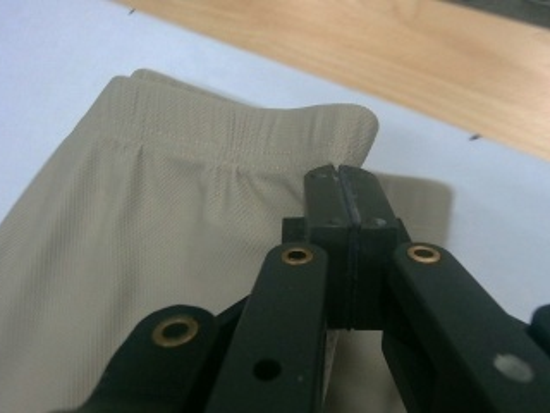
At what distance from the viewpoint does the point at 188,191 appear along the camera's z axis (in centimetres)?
15.4

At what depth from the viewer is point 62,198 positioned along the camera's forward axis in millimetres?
166

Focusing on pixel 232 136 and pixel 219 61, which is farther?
pixel 219 61

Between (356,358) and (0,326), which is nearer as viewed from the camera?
(356,358)

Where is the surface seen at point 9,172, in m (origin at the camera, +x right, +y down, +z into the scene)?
(-0.121, -0.015, 0.183)

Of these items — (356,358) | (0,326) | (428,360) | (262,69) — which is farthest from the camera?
(262,69)

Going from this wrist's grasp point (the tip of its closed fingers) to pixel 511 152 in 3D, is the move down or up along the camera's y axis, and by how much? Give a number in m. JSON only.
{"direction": "up", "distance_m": 0.028}

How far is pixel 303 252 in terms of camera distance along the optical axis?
78mm

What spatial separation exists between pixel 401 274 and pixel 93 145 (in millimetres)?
157

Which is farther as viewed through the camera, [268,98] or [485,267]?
[268,98]

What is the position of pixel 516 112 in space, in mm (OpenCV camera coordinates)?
(119, -46, 173)

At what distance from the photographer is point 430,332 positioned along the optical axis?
2.24 inches

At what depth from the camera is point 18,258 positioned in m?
0.159

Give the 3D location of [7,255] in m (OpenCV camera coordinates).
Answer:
(-0.108, 0.020, 0.161)

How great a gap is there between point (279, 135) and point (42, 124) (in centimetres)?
12.5

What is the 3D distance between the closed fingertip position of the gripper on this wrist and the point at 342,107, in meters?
0.053

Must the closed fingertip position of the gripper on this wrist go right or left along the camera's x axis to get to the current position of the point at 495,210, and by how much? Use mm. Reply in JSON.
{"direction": "right", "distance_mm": 63}

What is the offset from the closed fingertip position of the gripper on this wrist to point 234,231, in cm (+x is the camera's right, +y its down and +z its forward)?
(-3.4, 0.3, 2.6)

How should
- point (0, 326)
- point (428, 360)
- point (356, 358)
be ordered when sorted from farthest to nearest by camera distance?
point (0, 326) → point (356, 358) → point (428, 360)

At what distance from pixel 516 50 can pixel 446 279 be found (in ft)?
0.612

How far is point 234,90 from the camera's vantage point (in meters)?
0.183

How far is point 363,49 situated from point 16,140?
18.5cm

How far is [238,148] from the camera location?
15.3 cm

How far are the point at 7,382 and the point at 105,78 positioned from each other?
0.143 meters

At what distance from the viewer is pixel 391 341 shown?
0.260ft

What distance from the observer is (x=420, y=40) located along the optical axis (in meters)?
0.205

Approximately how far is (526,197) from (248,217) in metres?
0.105
